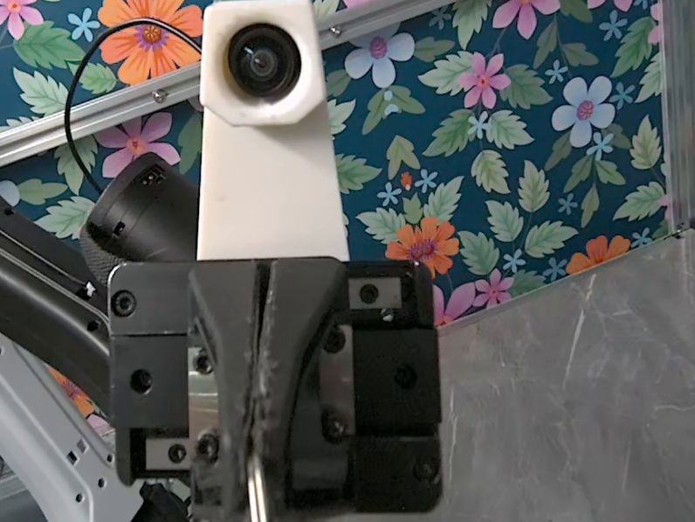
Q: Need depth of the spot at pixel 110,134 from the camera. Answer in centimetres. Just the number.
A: 65.3
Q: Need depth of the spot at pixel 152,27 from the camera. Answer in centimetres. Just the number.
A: 62.0
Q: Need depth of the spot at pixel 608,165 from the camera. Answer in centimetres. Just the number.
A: 86.8
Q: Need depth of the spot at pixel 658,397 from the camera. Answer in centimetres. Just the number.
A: 64.3
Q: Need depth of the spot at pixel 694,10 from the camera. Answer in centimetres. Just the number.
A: 77.7
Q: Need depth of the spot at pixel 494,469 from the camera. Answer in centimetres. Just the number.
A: 61.2
